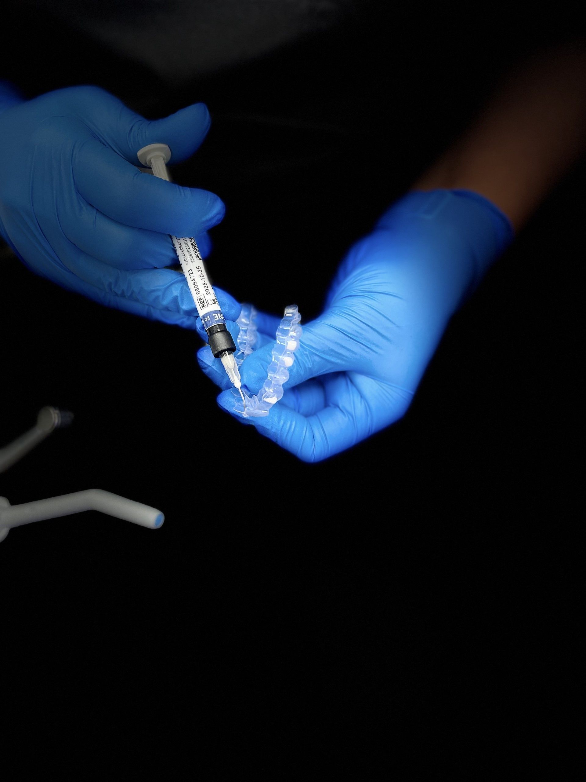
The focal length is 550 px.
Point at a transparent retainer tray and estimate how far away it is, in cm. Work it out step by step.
Pixel: (276, 362)
Edge pixels: (255, 417), (286, 306)
Size in the image = sqrt((286 - 255)^2 + (417 - 306)^2) = 115 px
Actual size ≈ 5.3 cm
Depth = focal length * actual size / size in the image = 550 * 5.3 / 115 = 25.3 cm
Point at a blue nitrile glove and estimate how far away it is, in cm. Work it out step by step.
Pixel: (376, 324)
Edge pixels: (275, 441), (483, 199)
Size in the image = sqrt((483 - 275)^2 + (441 - 199)^2) = 319 px
Actual size ≈ 17.3 cm
Depth = focal length * actual size / size in the image = 550 * 17.3 / 319 = 29.8 cm
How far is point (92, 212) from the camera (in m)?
0.261
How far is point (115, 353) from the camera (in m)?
0.393
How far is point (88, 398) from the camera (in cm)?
37.8
